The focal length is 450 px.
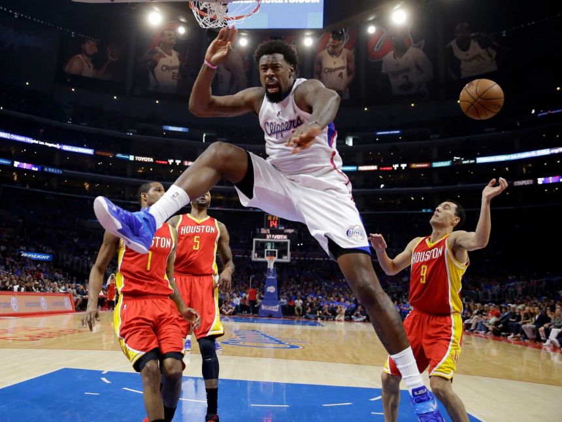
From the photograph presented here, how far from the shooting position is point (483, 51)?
31.1 m

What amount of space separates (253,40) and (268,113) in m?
32.3

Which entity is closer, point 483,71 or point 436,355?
point 436,355

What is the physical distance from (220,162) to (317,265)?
116ft

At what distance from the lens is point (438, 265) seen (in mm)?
4251

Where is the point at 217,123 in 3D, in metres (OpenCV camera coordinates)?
(-5.76, -7.99, 41.08)

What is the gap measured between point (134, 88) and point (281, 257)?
2364cm

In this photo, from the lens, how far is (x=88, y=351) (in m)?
8.49

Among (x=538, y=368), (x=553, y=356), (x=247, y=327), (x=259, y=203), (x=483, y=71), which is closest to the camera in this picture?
(x=259, y=203)

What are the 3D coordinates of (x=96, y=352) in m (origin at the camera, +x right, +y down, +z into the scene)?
(-3.40, 2.61, 8.29)

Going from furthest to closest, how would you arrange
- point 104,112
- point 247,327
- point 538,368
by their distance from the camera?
point 104,112, point 247,327, point 538,368

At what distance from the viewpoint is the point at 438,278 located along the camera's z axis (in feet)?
13.8

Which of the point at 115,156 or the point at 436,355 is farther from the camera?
the point at 115,156

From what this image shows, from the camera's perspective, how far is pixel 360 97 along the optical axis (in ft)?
120

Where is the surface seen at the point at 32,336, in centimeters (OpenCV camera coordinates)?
(-562, 283, 1015)

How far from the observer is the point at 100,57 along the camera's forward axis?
3515cm

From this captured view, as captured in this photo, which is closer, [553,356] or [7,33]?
[553,356]

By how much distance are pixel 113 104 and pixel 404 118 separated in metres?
25.3

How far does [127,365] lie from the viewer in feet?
23.6

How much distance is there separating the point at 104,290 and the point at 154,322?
21491 mm

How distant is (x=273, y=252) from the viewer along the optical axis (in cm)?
2272

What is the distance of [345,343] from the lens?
12.3 m

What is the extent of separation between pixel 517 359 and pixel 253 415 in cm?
822
